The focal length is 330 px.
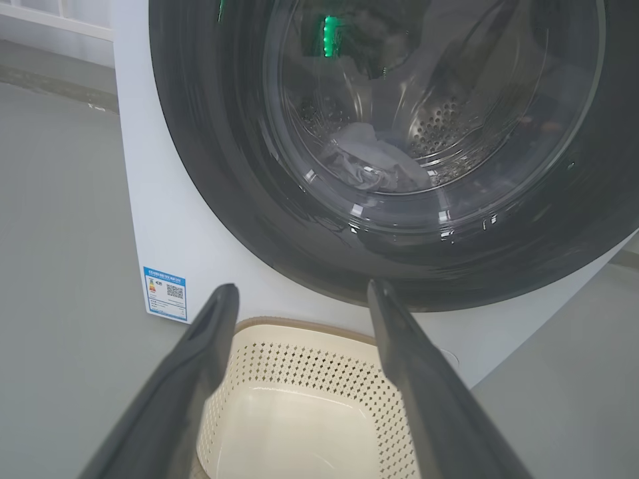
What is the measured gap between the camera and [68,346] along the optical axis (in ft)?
1.540

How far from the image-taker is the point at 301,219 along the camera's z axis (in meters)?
0.344

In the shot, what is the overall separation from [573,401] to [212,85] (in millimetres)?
794

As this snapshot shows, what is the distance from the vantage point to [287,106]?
12.61 inches

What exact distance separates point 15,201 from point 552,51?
905 mm

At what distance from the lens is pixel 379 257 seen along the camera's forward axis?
356 mm

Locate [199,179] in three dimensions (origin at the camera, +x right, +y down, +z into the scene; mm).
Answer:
(-119, -59, 322)

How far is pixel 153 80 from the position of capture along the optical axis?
0.301 meters

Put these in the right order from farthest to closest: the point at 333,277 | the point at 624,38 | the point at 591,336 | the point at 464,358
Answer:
the point at 591,336 > the point at 464,358 > the point at 333,277 > the point at 624,38

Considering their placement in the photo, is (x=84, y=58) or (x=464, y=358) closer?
(x=464, y=358)

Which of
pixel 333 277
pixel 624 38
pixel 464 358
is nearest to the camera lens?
pixel 624 38

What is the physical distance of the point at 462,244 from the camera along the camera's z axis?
344mm

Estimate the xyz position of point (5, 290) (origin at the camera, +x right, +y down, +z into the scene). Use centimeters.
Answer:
(-50.6, 8.3, 50.3)

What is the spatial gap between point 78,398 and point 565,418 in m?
0.782

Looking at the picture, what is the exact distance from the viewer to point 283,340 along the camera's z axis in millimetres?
467

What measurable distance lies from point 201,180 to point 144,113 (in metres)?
0.090

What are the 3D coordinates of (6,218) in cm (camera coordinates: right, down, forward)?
(-61.1, -4.1, 60.8)

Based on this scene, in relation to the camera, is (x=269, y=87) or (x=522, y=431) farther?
(x=522, y=431)

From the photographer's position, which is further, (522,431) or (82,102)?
(82,102)

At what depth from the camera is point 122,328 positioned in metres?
0.512

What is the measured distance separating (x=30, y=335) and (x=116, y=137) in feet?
2.081

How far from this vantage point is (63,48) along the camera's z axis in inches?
38.62

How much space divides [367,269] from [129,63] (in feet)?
1.024
